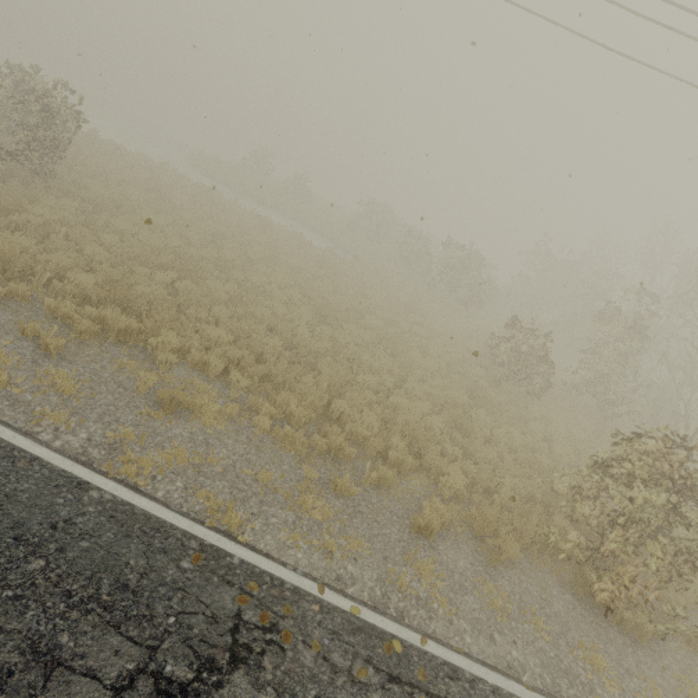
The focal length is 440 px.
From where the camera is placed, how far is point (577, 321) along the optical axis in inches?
1044

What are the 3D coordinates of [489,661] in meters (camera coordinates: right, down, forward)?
(1.83, 3.97, 5.90)

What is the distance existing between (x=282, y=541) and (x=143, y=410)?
3.13 meters

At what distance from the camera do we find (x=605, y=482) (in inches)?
307

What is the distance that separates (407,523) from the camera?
25.0 ft

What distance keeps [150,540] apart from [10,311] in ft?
18.2

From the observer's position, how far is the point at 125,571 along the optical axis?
4.98 meters

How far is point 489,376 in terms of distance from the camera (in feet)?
50.1

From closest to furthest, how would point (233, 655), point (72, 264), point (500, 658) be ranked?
point (233, 655)
point (500, 658)
point (72, 264)

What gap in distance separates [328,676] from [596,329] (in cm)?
1664

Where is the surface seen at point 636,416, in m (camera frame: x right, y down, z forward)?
(12.23, 2.84, 18.22)

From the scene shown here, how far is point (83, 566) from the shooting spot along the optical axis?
4849mm

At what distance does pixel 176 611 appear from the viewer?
4.82 metres

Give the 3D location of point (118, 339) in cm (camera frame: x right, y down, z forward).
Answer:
(-437, -23, 890)

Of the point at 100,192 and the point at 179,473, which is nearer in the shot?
the point at 179,473

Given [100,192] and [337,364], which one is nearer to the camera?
[337,364]

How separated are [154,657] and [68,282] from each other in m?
8.47

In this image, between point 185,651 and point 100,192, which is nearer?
point 185,651

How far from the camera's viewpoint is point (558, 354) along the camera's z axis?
24028 millimetres

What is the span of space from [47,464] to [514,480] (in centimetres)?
859

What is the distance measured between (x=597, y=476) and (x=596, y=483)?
36 centimetres

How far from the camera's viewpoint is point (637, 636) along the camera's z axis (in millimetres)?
7399

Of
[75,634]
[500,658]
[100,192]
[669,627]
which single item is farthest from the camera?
[100,192]
